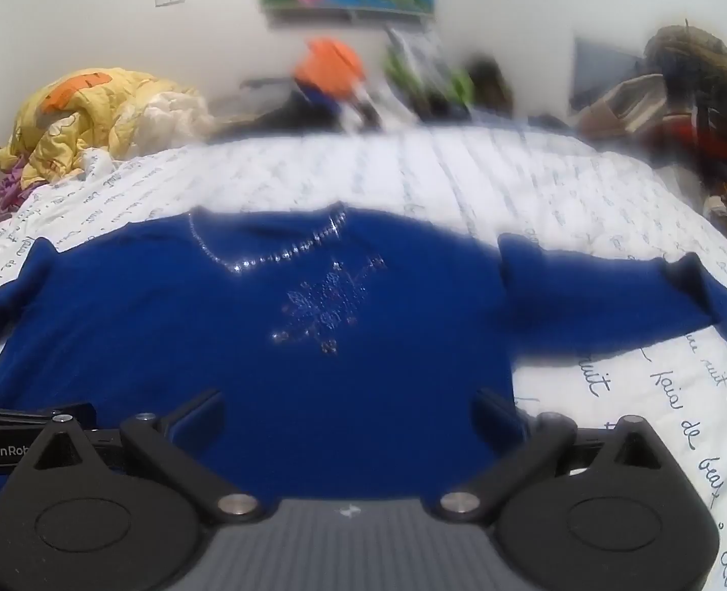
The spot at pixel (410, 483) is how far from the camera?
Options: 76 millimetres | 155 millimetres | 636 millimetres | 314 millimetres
155 millimetres
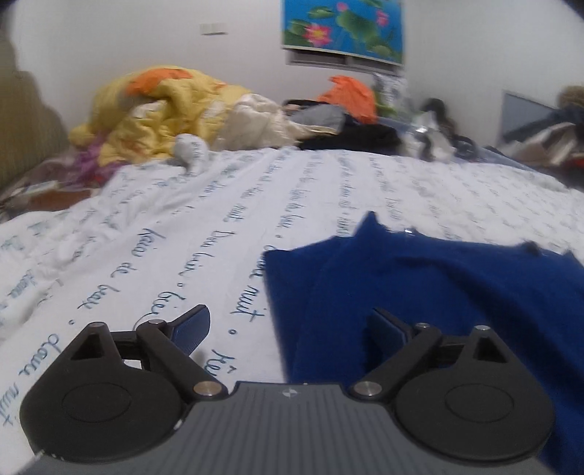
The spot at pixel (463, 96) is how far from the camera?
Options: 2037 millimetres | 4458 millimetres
2037 millimetres
